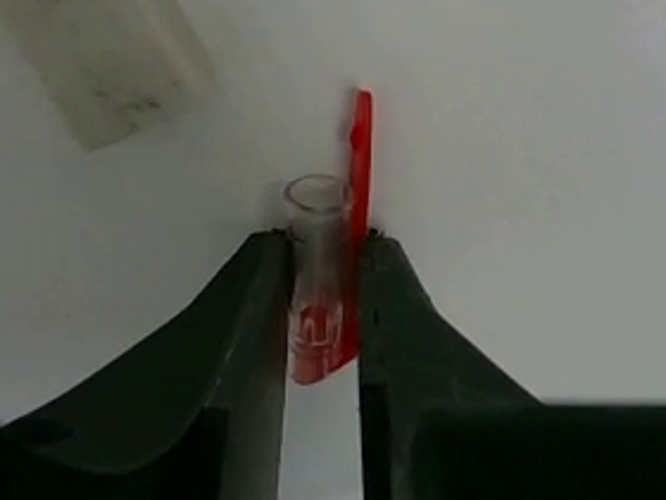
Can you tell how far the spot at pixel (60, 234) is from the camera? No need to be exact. approx. 15 cm
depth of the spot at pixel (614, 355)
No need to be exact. approx. 16 cm
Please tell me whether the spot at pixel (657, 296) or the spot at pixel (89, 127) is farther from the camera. the spot at pixel (657, 296)
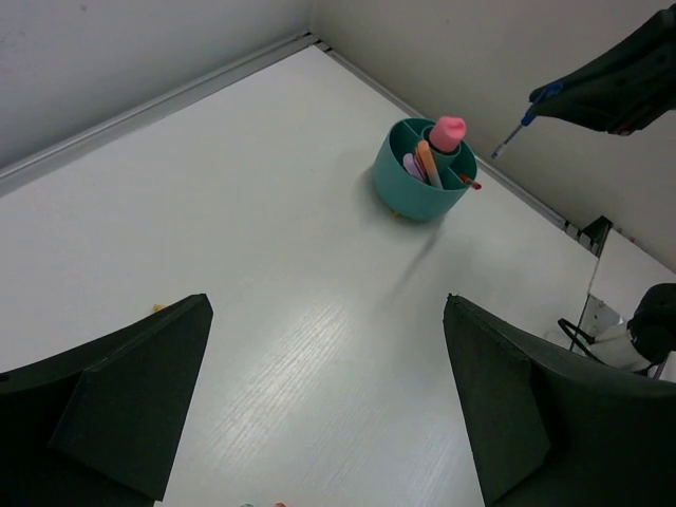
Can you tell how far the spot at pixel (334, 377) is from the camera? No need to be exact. approx. 50 cm
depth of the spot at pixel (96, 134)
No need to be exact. approx. 58 cm
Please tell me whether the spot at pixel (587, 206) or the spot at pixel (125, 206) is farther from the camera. the spot at pixel (587, 206)
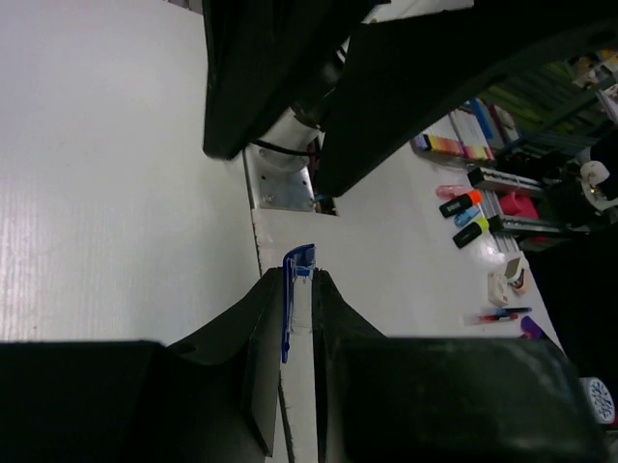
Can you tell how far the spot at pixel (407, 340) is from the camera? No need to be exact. approx. 3 cm
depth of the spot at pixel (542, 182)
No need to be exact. approx. 91 cm
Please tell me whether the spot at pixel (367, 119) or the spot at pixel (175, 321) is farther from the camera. the spot at pixel (175, 321)
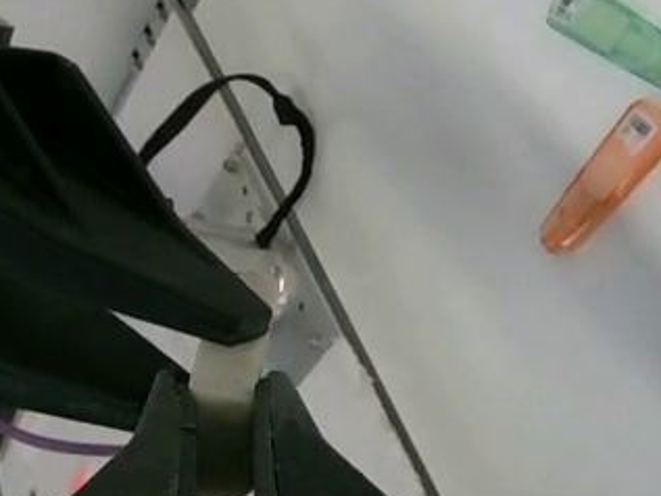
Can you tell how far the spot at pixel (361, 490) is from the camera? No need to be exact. approx. 9 cm
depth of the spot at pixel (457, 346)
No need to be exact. approx. 48 cm
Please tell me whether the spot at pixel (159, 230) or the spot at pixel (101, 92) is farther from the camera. the spot at pixel (101, 92)
